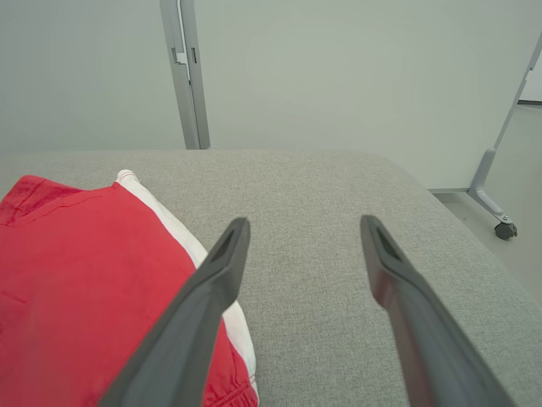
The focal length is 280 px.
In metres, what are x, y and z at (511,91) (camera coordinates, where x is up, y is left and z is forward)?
(0.332, -0.710, 0.744)

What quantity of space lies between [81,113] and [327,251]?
73.6 cm

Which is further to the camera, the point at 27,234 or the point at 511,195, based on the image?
the point at 511,195

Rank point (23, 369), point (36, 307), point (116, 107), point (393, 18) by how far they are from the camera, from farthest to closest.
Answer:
1. point (116, 107)
2. point (393, 18)
3. point (36, 307)
4. point (23, 369)

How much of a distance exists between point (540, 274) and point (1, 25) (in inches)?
59.37

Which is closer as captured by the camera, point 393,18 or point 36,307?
point 36,307

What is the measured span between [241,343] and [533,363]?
0.21m

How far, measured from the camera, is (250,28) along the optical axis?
2.092ft

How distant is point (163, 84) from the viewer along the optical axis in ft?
2.25

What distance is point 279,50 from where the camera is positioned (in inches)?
26.18

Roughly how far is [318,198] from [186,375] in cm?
30.0

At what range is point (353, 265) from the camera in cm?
25.0

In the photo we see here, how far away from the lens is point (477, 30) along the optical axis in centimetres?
65.6

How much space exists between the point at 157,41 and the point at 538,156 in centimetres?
188.2

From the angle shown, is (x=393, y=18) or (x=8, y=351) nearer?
(x=8, y=351)

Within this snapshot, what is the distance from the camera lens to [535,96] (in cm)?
253.7

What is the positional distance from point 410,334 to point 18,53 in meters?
0.90

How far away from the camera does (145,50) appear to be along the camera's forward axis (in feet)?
2.11

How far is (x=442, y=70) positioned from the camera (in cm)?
70.9

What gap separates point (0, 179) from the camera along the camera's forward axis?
1.240ft

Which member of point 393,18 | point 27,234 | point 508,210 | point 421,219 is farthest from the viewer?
point 508,210

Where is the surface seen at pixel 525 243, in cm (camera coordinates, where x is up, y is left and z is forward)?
(-13.5, -85.7, 85.3)

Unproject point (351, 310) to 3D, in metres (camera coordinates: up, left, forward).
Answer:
(-0.084, -0.063, 0.214)
